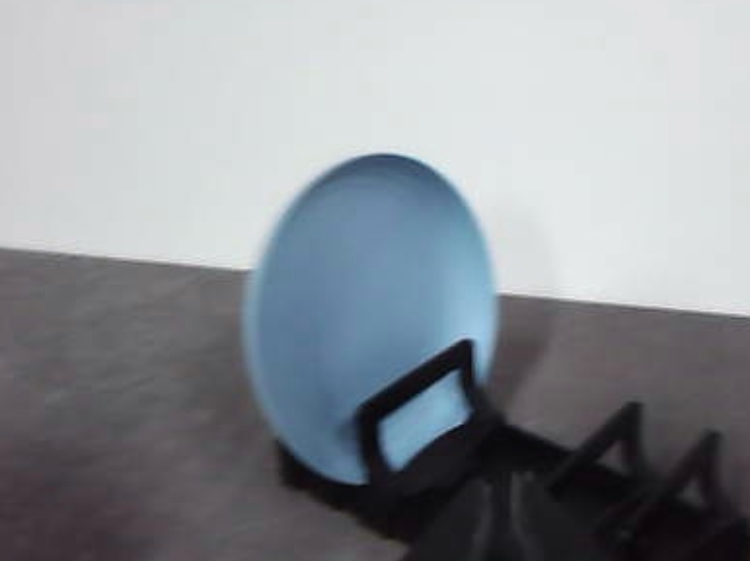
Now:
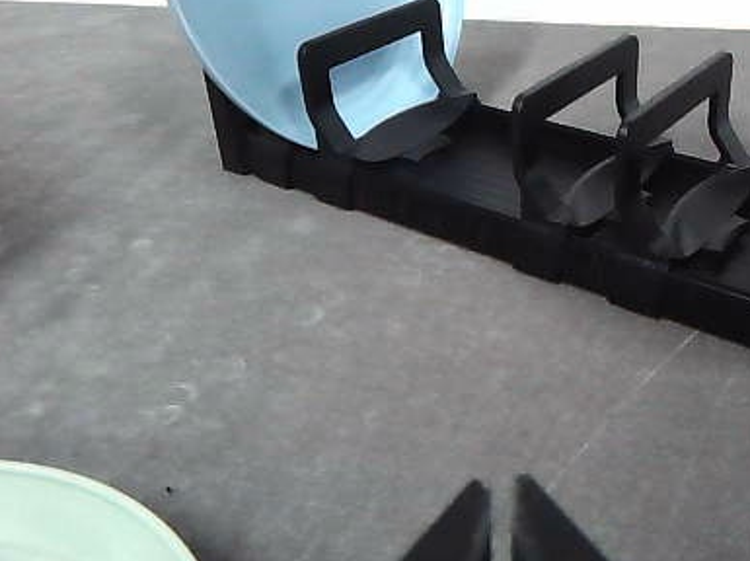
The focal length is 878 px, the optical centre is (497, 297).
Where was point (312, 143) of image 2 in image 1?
[360, 480]
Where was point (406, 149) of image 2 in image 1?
[440, 478]
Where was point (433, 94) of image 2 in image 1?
[464, 414]
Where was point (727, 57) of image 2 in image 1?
[713, 434]
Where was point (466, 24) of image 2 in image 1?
[493, 299]
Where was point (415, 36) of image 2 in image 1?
[451, 372]
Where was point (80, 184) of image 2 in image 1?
[159, 500]
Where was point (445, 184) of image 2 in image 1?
hidden
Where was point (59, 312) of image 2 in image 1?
out of view
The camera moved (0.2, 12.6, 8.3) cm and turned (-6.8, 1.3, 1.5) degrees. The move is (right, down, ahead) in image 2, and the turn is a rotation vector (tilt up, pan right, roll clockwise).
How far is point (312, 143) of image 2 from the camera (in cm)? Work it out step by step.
Same point in image 1: (360, 480)
Lens distortion: small
Corrected for the turn = (360, 480) rotated by (6.8, -1.3, -1.5) degrees = (346, 378)
Parallax in y = 378 − 143 = 235 px
Pixels from centre = 378 − 297 = 81 px
Depth = (focal length × move down − pixels from centre × move ahead) ÷ parallax = (878 × 12.6 − 81 × 8.3) ÷ 235 = (11062.8 − 672.3) ÷ 235 = 10390.5 ÷ 235 = 44.2 cm
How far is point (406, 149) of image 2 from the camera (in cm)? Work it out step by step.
Same point in image 1: (440, 478)
Lens distortion: small
Corrected for the turn = (440, 478) rotated by (6.8, -1.3, -1.5) degrees = (424, 373)
Parallax in y = 373 − 149 = 224 px
Pixels from centre = 373 − 297 = 76 px
Depth = (focal length × move down − pixels from centre × move ahead) ÷ parallax = (878 × 12.6 − 76 × 8.3) ÷ 224 = (11062.8 − 630.8) ÷ 224 = 10432 ÷ 224 = 46.6 cm
